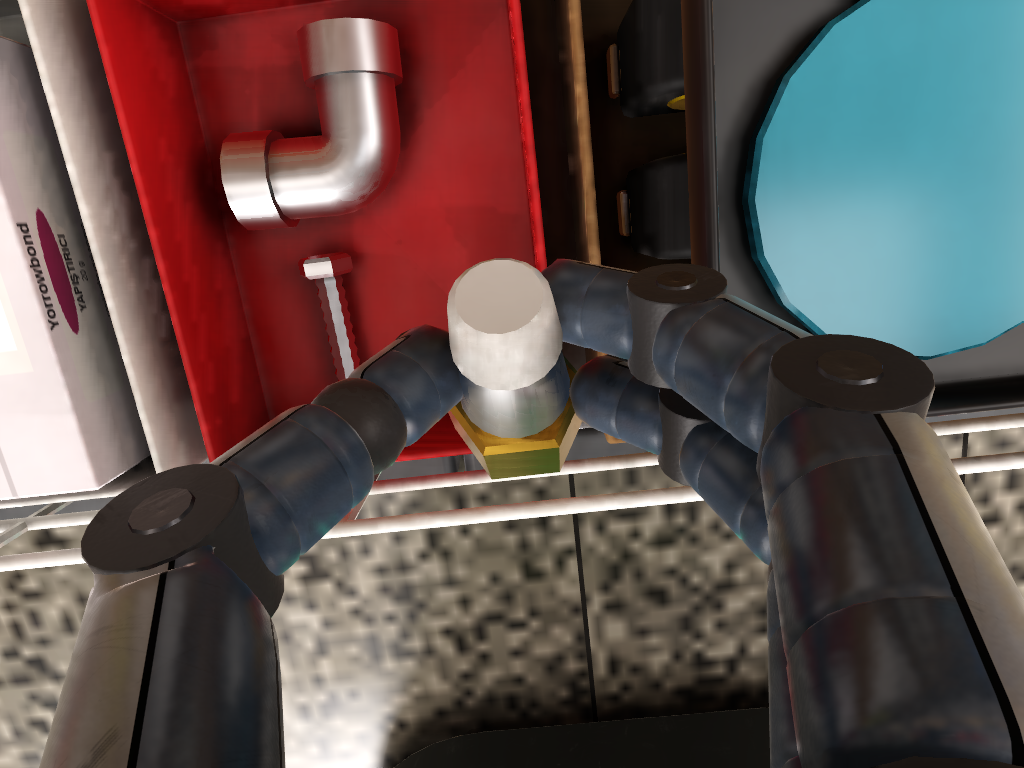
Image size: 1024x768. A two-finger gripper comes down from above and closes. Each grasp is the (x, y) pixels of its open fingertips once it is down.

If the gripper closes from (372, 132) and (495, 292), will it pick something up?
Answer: No

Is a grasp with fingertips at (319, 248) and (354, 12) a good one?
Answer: Yes

